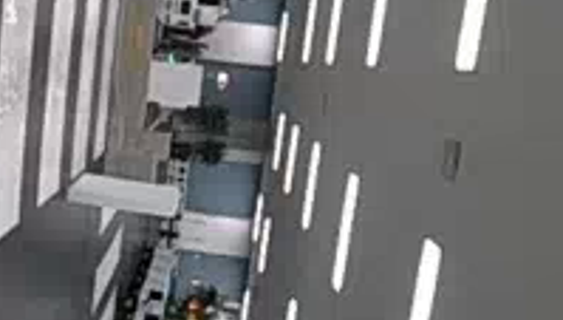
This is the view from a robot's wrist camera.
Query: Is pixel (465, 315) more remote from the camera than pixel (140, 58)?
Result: no
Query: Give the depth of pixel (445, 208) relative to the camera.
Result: Estimated at 4.26 m.
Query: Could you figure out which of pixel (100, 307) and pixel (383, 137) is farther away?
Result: It would be pixel (100, 307).
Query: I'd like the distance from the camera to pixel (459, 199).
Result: Roughly 4.08 m.
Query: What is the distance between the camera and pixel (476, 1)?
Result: Its depth is about 4.13 m.
